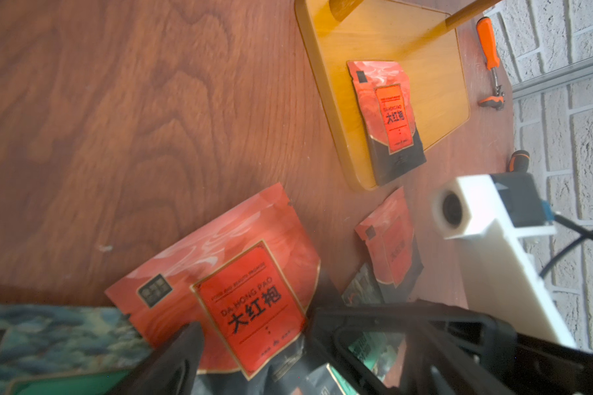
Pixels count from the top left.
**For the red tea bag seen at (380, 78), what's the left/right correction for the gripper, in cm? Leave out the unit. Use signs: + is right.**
+6.0

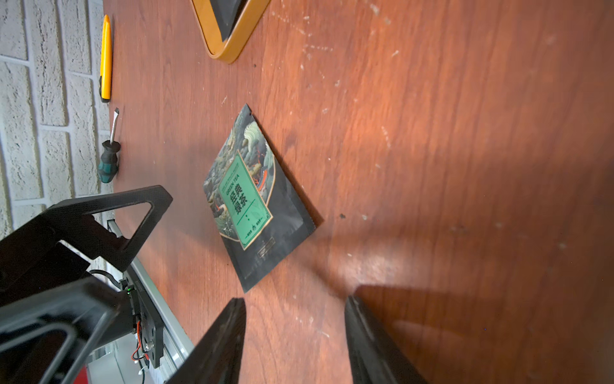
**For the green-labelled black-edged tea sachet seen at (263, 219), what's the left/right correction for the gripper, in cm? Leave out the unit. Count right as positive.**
-2.1

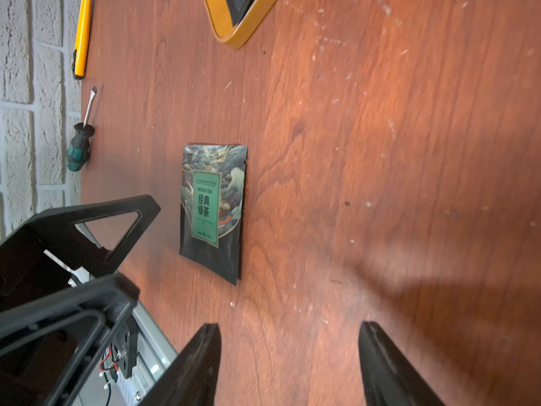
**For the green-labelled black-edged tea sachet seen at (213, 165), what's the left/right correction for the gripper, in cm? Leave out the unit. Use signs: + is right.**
-5.8

